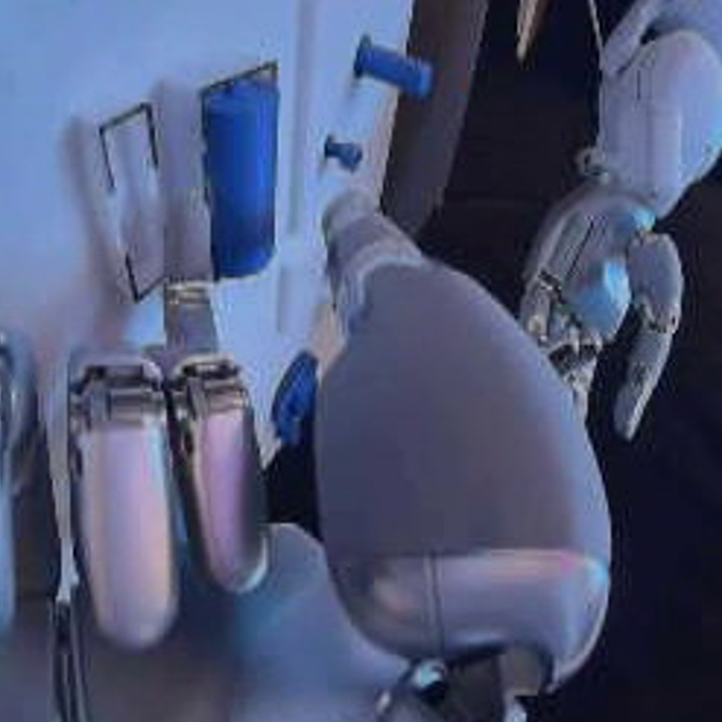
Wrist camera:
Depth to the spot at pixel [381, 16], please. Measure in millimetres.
220

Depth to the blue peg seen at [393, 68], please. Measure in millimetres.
197

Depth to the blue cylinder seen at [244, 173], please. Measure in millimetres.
125

